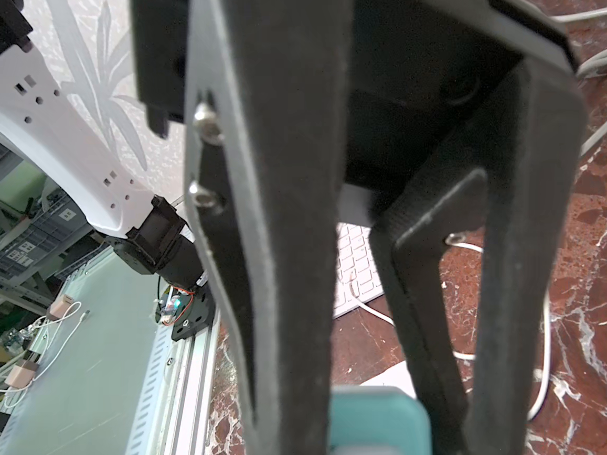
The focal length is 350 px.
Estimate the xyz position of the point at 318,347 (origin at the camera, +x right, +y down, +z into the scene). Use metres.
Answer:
(0.002, 0.016, 0.048)

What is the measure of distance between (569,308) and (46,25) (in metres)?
0.853

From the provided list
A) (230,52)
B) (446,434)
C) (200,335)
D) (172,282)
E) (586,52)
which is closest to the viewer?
(230,52)

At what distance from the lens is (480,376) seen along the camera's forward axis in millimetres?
62

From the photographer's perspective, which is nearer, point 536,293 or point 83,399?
point 536,293

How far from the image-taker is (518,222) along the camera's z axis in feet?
0.202

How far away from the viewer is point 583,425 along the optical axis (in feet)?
0.607

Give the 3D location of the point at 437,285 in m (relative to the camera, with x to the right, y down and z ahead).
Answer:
(0.040, 0.016, 0.098)

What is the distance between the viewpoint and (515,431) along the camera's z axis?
0.183 ft

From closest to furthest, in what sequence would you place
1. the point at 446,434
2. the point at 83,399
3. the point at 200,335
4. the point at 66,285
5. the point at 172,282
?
the point at 446,434, the point at 200,335, the point at 172,282, the point at 83,399, the point at 66,285

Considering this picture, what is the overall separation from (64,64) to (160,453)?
0.653 meters

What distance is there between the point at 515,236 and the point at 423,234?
0.116 feet

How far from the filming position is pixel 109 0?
670mm

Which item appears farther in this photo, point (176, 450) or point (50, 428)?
point (50, 428)

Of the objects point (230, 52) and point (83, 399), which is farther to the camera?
point (83, 399)

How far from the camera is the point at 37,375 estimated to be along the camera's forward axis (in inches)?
30.19

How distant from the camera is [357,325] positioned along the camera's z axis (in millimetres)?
343

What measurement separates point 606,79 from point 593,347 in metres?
0.274

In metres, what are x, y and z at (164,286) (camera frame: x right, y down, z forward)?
(-0.226, 0.097, 0.636)

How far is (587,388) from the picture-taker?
0.638ft

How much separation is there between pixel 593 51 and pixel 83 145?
0.555 metres

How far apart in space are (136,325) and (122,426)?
180 mm

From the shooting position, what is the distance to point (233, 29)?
4.9 cm
